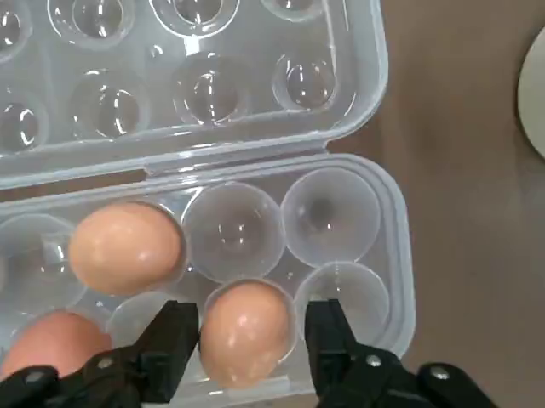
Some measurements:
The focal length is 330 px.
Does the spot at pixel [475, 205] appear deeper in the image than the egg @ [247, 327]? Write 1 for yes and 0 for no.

1

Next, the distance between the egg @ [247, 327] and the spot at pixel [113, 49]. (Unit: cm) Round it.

About 14 centimetres.

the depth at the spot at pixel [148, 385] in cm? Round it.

Somewhere near 9 centimetres.

